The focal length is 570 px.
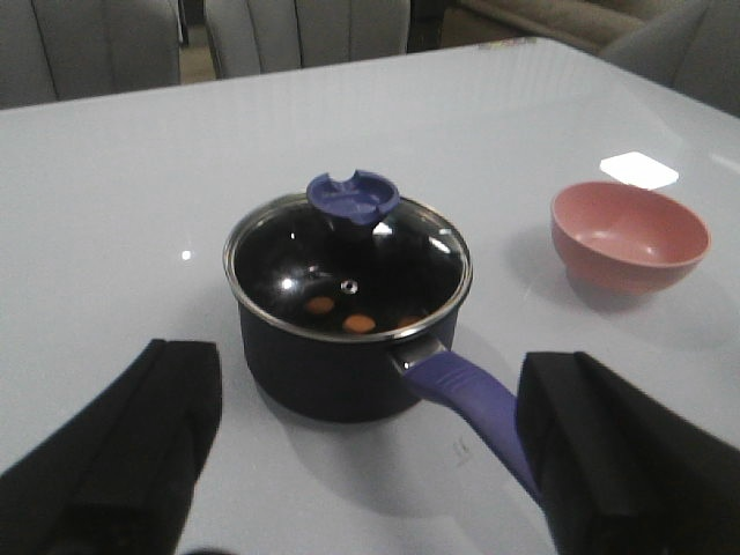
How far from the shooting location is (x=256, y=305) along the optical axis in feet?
1.139

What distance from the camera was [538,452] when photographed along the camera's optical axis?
9.8 centimetres

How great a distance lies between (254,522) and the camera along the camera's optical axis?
0.335 meters

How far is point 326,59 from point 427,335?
1137 mm

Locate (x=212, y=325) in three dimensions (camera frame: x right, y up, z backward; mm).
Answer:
(-127, -59, -454)

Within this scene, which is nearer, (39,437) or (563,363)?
(563,363)

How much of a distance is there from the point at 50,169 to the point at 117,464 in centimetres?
66.1

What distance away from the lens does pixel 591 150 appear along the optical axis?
2.453ft

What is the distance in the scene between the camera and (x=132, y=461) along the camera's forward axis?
7.7 cm

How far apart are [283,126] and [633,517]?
2.395 feet

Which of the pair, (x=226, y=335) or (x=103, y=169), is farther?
(x=103, y=169)

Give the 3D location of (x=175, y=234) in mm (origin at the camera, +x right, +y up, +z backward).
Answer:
(-190, 17, -554)

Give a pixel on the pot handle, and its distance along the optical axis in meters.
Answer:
[475, 399], 0.293 meters

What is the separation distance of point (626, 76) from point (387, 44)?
56.1 centimetres

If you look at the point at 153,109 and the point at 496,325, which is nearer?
the point at 496,325

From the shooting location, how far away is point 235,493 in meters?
0.348

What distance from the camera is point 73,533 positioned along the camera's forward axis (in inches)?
2.74

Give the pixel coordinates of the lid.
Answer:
[347,271]

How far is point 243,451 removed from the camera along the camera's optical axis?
37.1cm
